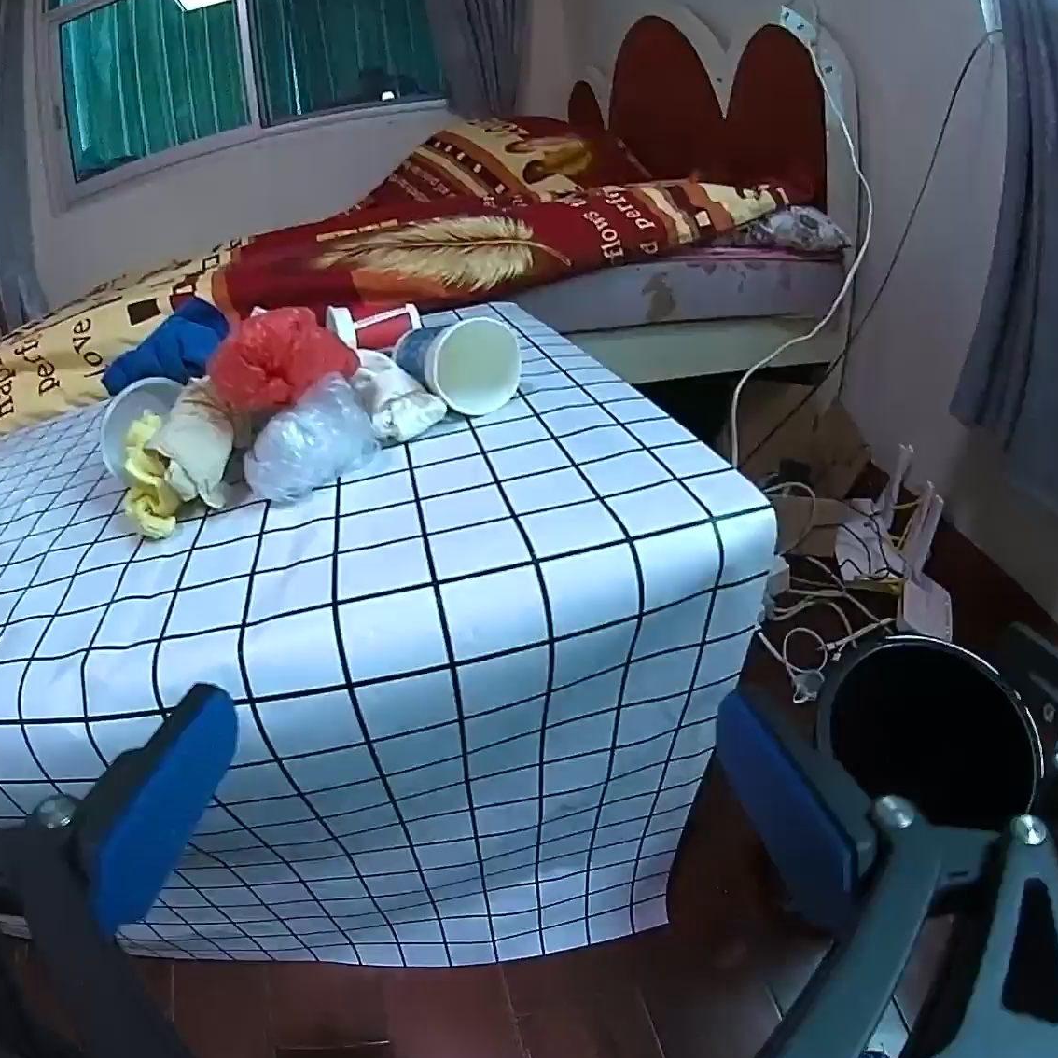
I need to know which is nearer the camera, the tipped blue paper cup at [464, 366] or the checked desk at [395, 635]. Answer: The checked desk.
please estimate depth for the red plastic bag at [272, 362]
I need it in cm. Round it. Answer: 30 centimeters.
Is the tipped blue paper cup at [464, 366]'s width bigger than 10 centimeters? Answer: No.
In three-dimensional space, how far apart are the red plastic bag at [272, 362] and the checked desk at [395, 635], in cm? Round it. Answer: 17 centimeters.
